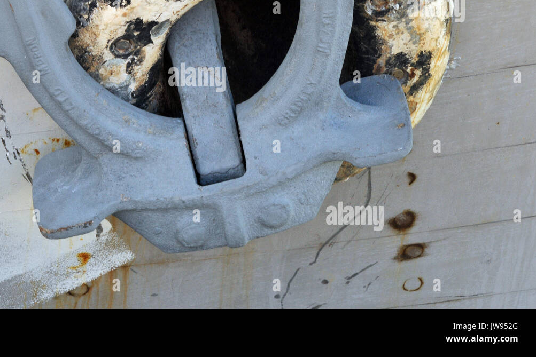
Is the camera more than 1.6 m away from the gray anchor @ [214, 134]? yes
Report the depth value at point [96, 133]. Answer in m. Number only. 2.32
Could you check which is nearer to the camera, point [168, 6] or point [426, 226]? point [168, 6]
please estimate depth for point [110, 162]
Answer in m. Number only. 2.37
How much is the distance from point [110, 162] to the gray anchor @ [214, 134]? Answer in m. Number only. 0.26
